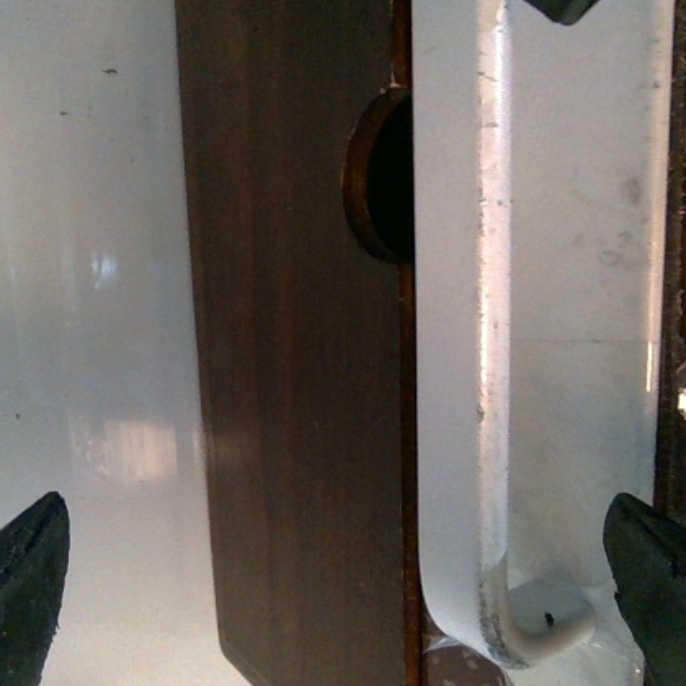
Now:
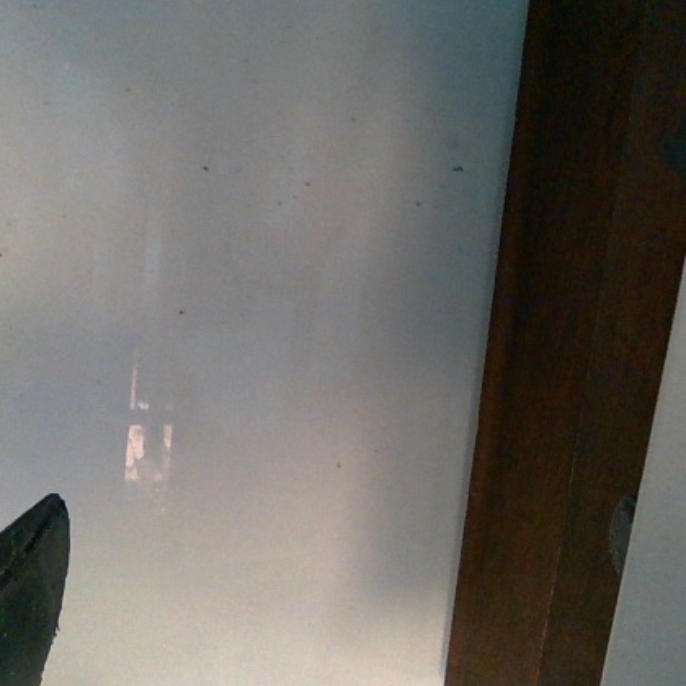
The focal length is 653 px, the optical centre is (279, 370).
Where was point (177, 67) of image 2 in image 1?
out of view
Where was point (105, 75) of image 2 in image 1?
out of view
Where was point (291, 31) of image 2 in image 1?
out of view
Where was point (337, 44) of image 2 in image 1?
out of view
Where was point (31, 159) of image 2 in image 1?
out of view
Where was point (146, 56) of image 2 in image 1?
out of view
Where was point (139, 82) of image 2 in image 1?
out of view
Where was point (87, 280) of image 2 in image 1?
out of view
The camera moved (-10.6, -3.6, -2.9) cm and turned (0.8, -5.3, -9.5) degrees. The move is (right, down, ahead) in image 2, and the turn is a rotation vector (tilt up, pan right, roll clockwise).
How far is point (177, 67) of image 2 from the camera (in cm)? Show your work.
Same point in image 1: out of view, so can't triangulate
Depth by eye ≈ 19.9 cm
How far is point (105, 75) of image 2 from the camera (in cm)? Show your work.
Same point in image 1: out of view, so can't triangulate
Depth by eye ≈ 19.0 cm
